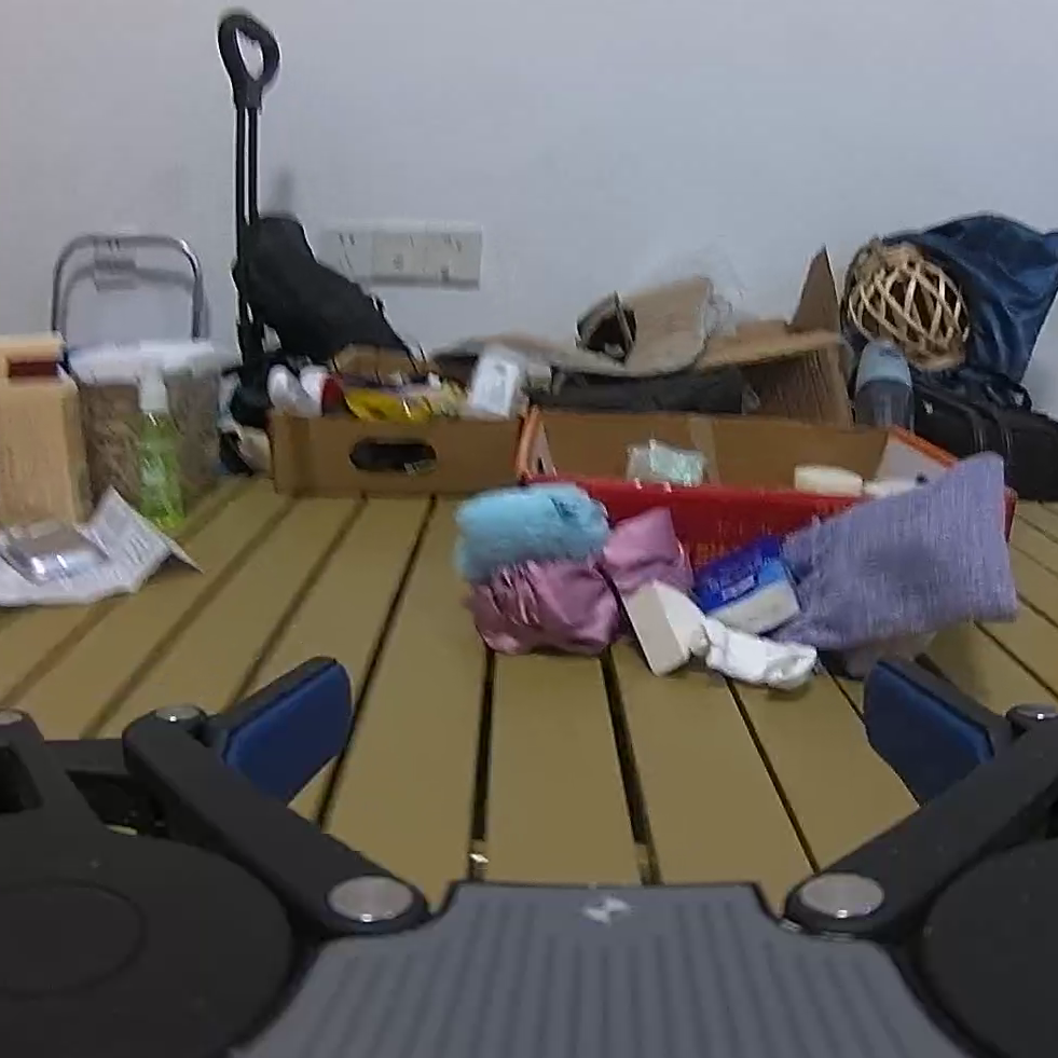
[request] Using only one horizontal arrow key, which one, left or right, walks a crosshair from the white sock at [750, 659] onto the purple knitted pouch?
[reply] Right.
[request] Scanning the image from left to right, is the blue plush passed before the purple knitted pouch?
[reply] Yes.
[request] If a robot that mixes up left and right were told to grab the one on the right in this view, which of the blue plush or the white sock at [750, 659] would it grab?
[reply] The blue plush.
